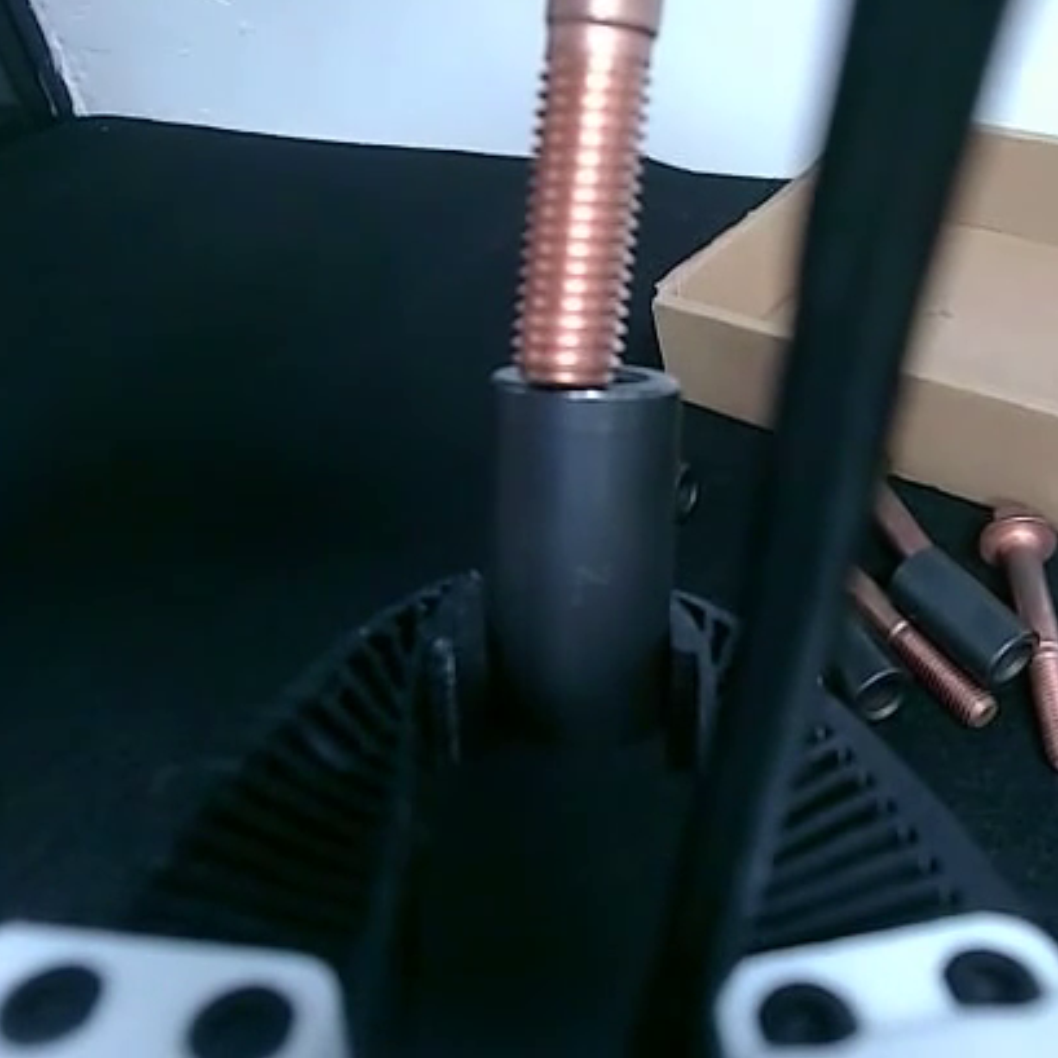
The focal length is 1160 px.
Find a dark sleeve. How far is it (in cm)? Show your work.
Pixel: (588, 547)
Edge pixels: (573, 735), (587, 389)
Apparent span = sqrt((587 - 573)**2 + (735 - 389)**2) = 346 px
True span ~ 3.5 cm
Depth = focal length * true span / apparent span = 1160 * 3.5 / 346 = 11.7 cm
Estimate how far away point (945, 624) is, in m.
0.258
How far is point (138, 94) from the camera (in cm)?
63.3
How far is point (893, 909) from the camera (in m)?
0.084
